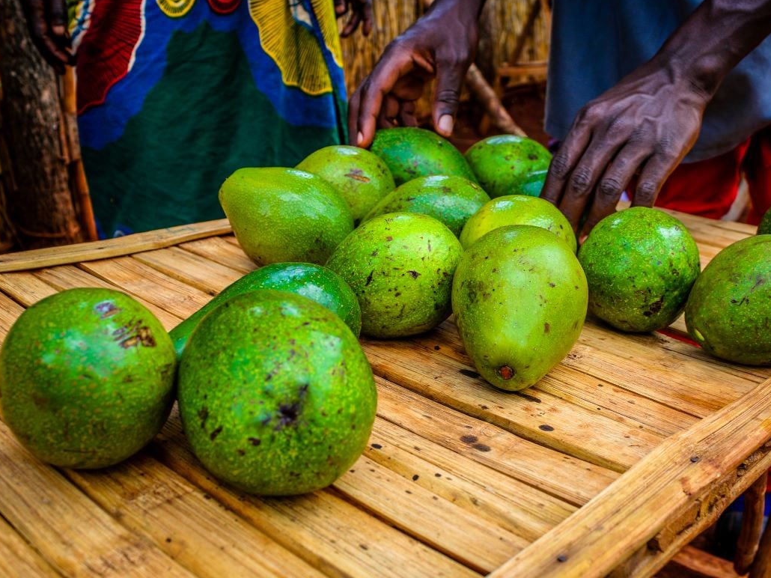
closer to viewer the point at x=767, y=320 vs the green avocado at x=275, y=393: The green avocado at x=275, y=393.
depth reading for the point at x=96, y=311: 49.2 centimetres.
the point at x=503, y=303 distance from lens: 59.2 centimetres.
